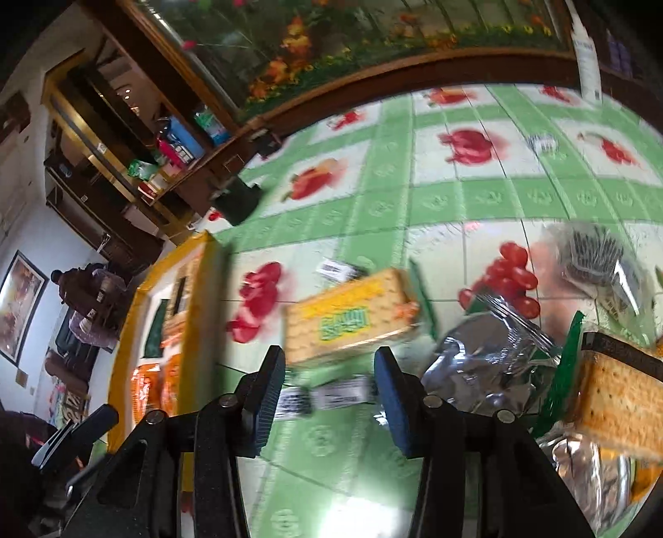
How far off is the point at (159,331) from whoever took this picture? [cm] No need to be exact. About 28 cm.
So how far is the point at (366,235) from the point at (316,112)? [cm] No need to be exact. Roughly 110 cm in a straight line.
is the point at (366,235) nearer to camera compared to the point at (264,198) yes
The point at (316,112) vs the point at (150,342): how much deeper into the scene is the first? [cm] No need to be exact. The point at (316,112) is farther by 71 cm.
Which object lies further away from the lens, the point at (185,343) or the point at (223,269)? The farther one is the point at (223,269).
What's the length of the vector from the point at (185,343) to the point at (223,269)? [cm] No need to be exact. Around 13 cm.
